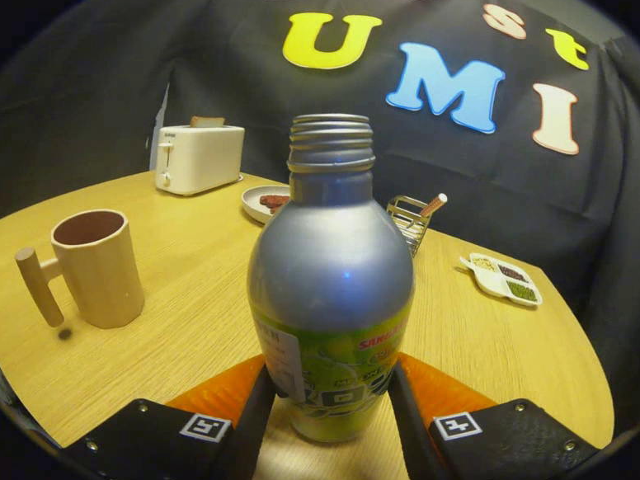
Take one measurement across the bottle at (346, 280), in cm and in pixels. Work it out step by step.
Actual size ≈ 5.7 cm
Edges: (252, 256), (412, 298)
Apparent size = √((412 - 252)² + (298 - 256)²) = 165 px
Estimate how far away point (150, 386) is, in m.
0.154
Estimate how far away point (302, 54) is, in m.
0.646
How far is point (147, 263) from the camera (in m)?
0.301
